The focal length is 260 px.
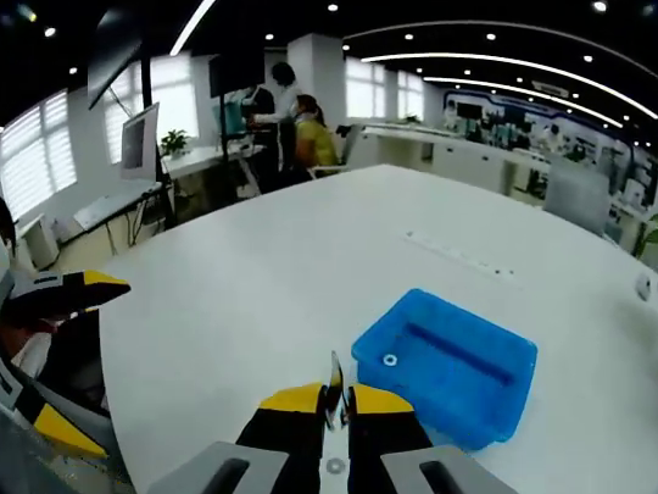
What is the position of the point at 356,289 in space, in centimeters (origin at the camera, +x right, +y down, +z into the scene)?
(4.0, 6.3, 37.4)

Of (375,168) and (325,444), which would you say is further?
(375,168)

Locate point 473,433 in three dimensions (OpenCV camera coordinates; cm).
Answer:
(11.9, 15.3, 14.6)

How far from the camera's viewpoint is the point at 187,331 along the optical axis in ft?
0.993

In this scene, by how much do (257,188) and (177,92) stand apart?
9.418 ft

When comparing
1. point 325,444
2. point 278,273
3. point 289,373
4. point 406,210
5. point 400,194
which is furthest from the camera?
point 400,194

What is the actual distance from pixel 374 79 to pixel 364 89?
1.352 feet

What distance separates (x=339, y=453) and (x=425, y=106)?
6.524 m

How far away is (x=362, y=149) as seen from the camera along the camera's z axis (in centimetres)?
304.2

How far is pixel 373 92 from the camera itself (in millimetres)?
4915

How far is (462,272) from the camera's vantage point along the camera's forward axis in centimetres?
39.8

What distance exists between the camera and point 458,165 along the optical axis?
2263 mm

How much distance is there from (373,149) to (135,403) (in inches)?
125.09

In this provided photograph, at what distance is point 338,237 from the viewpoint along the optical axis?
0.520 m

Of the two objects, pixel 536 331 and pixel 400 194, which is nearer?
pixel 536 331

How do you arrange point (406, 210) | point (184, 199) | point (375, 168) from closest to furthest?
1. point (406, 210)
2. point (375, 168)
3. point (184, 199)

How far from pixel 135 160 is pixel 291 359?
78.7cm

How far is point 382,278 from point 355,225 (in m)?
0.203

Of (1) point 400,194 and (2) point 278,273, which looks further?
(1) point 400,194

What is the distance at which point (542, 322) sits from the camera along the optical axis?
27.5 centimetres

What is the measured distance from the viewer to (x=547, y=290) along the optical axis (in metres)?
0.332

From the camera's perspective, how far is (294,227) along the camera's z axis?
0.572 m

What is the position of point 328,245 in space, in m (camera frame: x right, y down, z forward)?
(-0.001, -0.002, 0.494)
